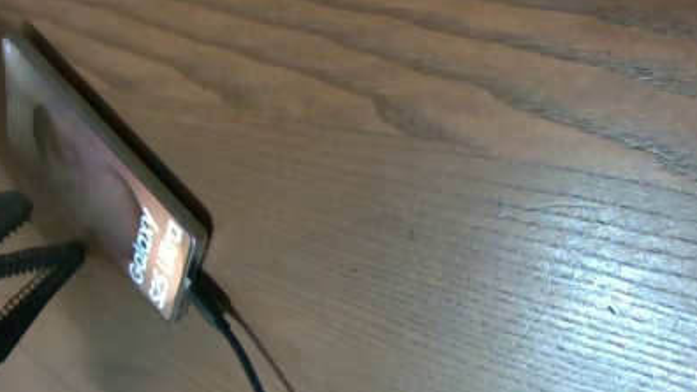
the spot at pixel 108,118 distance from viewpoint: 308 millimeters
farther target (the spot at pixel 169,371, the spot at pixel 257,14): the spot at pixel 169,371
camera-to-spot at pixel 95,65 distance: 300 millimeters
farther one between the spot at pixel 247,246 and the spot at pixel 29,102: the spot at pixel 29,102
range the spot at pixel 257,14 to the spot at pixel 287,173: 60 millimeters
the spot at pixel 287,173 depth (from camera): 235 millimeters
